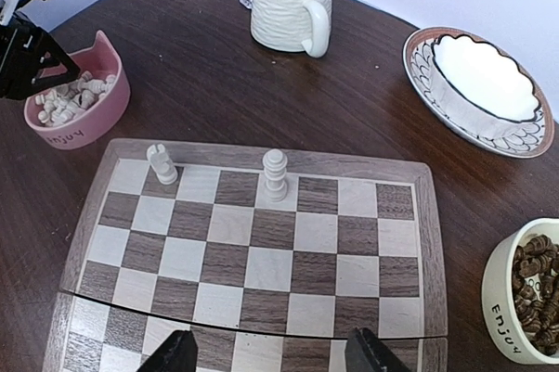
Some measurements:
Q: From the camera, how far is the checkered wooden chessboard seen at <244, 366>?
A: 11.4 in
B: 6.9 in
A: B
Q: how far till the fingertips are even with the pink bowl seen at <99, 59>
A: 48.7 in
B: 23.8 in
C: 5.7 in
D: 11.6 in
A: D
Q: How far is the checkered wooden chessboard seen at <244, 366> displaced sideways from the gripper fingers?
A: 0.6 in left
Q: Shift needed to aim at the pink bowl seen at <99, 59>, excluding any forward motion?
A: 8.1 in left, 3.5 in down
B: 8.1 in right, 3.5 in up
C: 8.1 in right, 3.5 in down
D: 8.1 in left, 3.5 in up
A: D
Q: Shift needed to aim at the white bowl seen at <479, 87>, excluding any forward motion?
A: 9.9 in right, 2.5 in up
B: 9.9 in left, 2.5 in down
C: 9.9 in left, 2.5 in up
D: 9.9 in right, 2.5 in down
A: A
